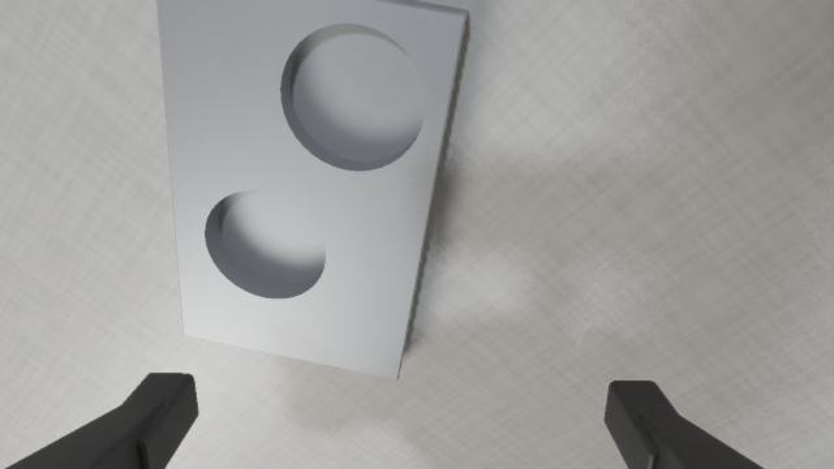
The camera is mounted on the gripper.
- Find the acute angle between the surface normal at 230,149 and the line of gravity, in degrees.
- 0°
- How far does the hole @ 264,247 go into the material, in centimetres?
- 0.9 cm
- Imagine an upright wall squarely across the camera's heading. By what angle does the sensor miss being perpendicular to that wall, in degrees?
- 29°
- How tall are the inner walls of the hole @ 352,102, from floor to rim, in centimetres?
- 0.7 cm
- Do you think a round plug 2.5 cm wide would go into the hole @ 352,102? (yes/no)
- Yes
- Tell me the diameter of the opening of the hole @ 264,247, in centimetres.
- 3.7 cm
